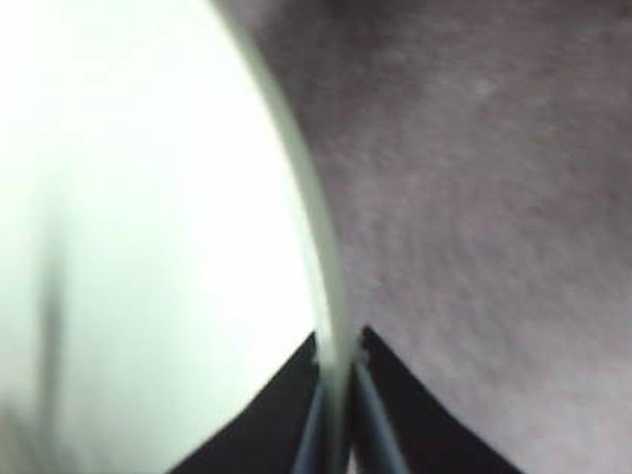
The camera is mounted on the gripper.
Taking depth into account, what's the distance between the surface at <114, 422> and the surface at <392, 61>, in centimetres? 18.3
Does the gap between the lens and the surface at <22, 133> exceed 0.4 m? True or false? false
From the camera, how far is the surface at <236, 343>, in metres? 0.162
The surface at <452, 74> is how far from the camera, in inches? 11.1
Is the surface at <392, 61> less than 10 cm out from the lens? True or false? false
